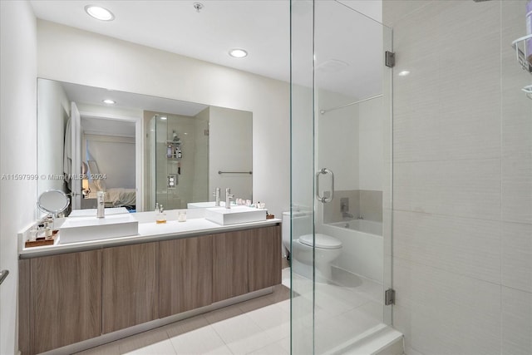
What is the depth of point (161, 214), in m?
2.582
